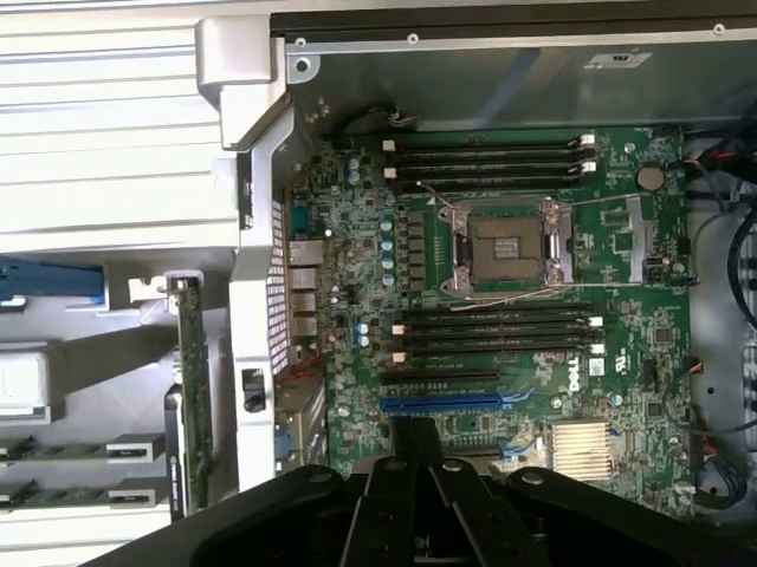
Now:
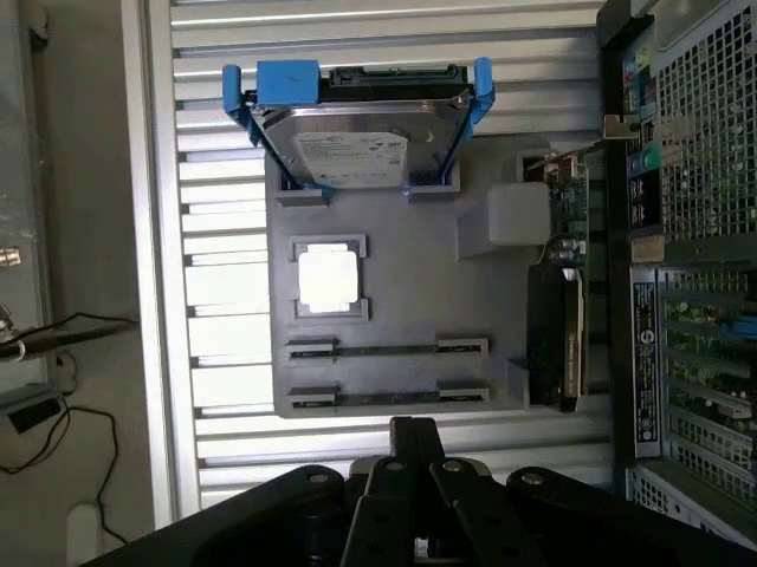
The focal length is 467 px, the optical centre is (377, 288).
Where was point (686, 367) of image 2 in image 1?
hidden
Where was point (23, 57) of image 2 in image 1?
out of view
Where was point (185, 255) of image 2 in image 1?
out of view
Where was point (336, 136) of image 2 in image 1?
out of view
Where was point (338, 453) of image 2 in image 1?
[40, 541]
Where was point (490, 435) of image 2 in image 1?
hidden
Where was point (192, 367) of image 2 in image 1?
out of view
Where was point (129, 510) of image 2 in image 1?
hidden
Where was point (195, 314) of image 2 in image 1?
out of view
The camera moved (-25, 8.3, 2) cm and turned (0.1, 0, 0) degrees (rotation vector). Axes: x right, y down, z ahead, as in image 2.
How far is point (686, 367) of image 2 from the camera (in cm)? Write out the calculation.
Same point in image 1: hidden, so can't triangulate
Estimated depth ≈ 31.1 cm
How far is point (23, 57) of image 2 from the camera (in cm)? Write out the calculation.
Same point in image 1: out of view, so can't triangulate
Estimated depth ≈ 112.4 cm
